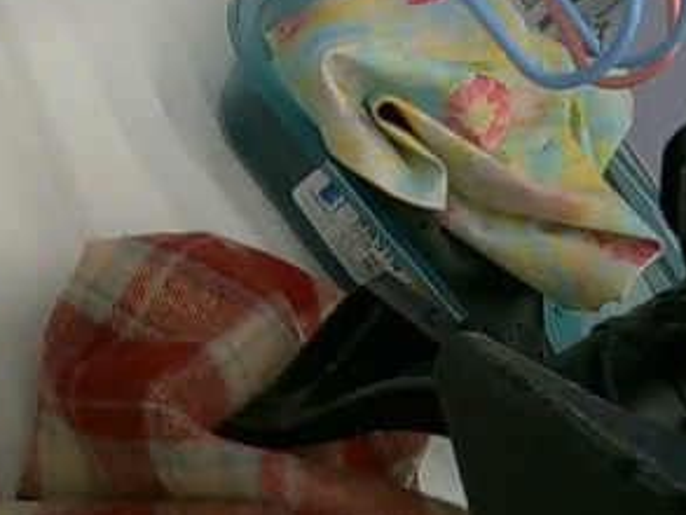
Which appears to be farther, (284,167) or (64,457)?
(284,167)

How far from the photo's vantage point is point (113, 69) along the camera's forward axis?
1.861ft

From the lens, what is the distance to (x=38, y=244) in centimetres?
47.8

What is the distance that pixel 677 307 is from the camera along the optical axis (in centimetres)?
31.6

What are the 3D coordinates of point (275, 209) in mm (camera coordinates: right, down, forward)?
(-45, -31, 590)

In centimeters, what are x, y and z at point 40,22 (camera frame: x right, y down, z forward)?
(-18.9, -14.9, 55.0)

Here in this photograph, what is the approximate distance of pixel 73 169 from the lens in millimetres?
514

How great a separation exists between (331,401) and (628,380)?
0.094m

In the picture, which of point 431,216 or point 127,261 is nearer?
point 127,261

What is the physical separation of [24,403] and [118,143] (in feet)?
0.589

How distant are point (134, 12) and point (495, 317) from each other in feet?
1.004

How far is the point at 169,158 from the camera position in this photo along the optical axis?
56.0 cm

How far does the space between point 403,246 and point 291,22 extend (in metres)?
0.159

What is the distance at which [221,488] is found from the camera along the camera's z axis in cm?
30.6

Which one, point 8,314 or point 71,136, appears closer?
point 8,314

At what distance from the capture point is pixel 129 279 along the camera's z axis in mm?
368

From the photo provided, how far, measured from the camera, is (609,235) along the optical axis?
1.735ft

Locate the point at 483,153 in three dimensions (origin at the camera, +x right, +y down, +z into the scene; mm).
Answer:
(73, -56, 504)

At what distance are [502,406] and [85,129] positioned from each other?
17.66 inches

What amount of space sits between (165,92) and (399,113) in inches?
6.48

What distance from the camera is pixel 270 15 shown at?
559 millimetres

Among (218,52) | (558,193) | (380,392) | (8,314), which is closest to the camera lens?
(380,392)

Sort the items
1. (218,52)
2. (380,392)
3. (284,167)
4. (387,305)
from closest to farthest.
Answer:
(380,392) → (387,305) → (284,167) → (218,52)
